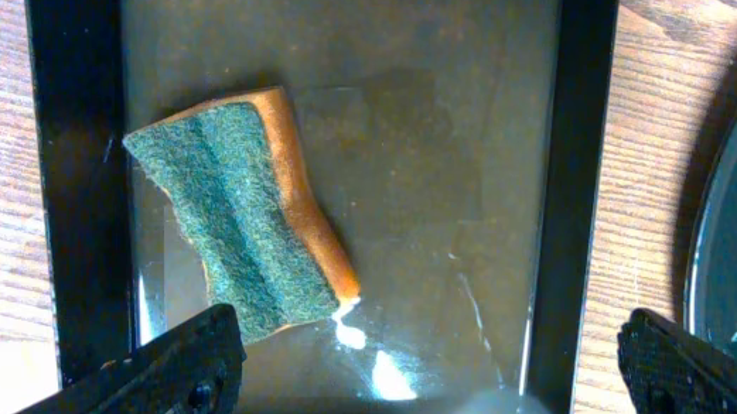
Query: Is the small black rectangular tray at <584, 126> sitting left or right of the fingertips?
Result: Right.
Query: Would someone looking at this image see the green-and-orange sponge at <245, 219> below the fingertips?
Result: No.
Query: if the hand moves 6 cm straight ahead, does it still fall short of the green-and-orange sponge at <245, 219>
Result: Yes.
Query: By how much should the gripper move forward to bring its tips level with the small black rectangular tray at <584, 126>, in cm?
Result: About 9.1 cm.
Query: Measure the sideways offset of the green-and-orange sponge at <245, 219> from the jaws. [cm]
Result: 6.8 cm left.
